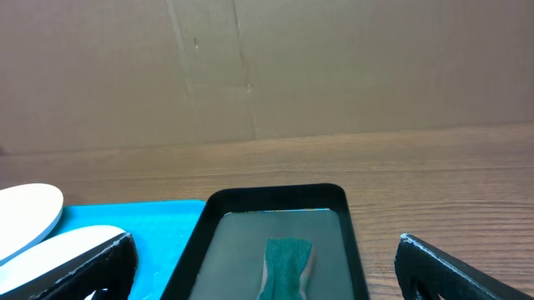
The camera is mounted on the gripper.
remaining fingertip advance to the green sponge? Report lengths in m. No need to be exact.

0.13 meters.

Is the gripper more to the left than the green sponge is?

Yes.

In the wrist-mounted camera's frame, is an up or a down shift needed to point at the green sponge?

Down.

